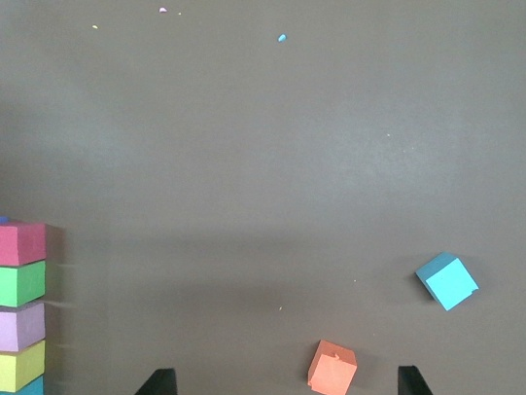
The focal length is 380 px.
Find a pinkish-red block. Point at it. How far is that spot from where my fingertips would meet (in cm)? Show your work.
Where the fingertips would meet: at (288, 372), depth: about 16.4 cm
Pinkish-red block: at (22, 238), depth: about 56.3 cm
Forward = object depth - fingertip depth = 56.3 - 16.4 = 39.9 cm
Right of the fingertips: about -42.8 cm
Down from the fingertips: about -5.4 cm
Straight-line distance = sqrt(forward^2 + right^2 + down^2) = sqrt(39.9^2 + (-42.8)^2 + (-5.4)^2) = 58.8 cm
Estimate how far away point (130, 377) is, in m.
0.646
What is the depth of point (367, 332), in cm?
63.1
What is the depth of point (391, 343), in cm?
63.4
